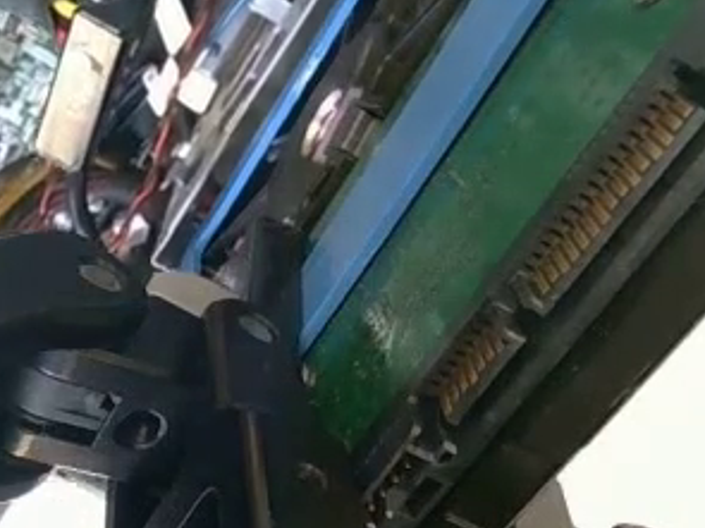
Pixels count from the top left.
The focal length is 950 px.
camera to pixel <376, 29> distance pls
Answer:
6.7 in
I'm wondering how far pixel <376, 29> is from pixel <51, 436>.
Answer:
3.9 in
Need to know the nearer one: pixel <51, 436> or pixel <304, 280>.
Answer:
pixel <51, 436>
how much behind pixel <577, 390> is pixel <146, 156>
Answer:
7.4 in
Which lies at the greater depth: pixel <180, 87> or pixel <340, 335>?
Answer:
pixel <180, 87>
Please determine how far apart pixel <180, 87> and pixel <577, 390> are.
Answer:
8.1 in
Compute the norm of the vector from pixel <146, 156> to pixel <340, 335>.
Answer:
7.1 in
